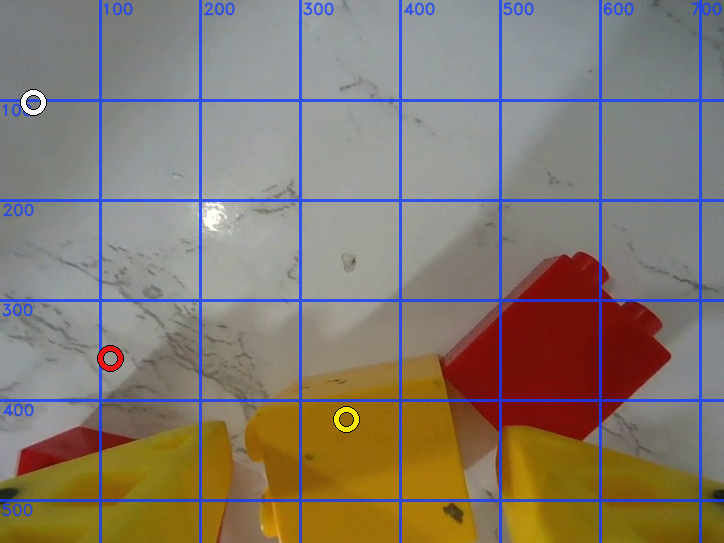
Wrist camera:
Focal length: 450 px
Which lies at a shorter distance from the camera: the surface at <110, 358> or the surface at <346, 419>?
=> the surface at <346, 419>
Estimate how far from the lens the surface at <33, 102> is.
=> 13.3 cm
